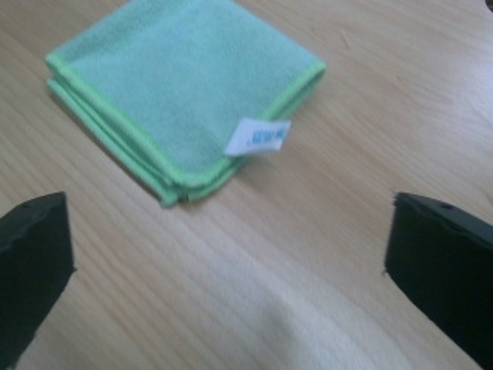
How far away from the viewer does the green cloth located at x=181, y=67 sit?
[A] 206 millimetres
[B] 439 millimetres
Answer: [A] 206 millimetres
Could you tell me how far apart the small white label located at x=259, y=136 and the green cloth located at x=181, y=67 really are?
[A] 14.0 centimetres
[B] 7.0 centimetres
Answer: [B] 7.0 centimetres
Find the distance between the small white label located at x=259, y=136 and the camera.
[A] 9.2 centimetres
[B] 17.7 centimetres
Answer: [B] 17.7 centimetres
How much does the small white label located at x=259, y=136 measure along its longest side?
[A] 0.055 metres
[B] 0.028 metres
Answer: [B] 0.028 metres
